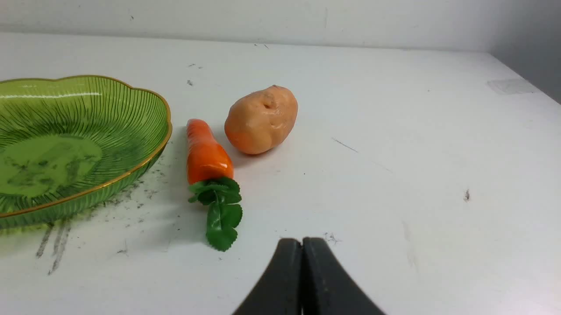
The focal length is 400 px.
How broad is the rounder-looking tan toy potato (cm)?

Somewhere near 8.1 centimeters.

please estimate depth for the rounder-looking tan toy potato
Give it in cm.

Close to 38.4 centimeters.

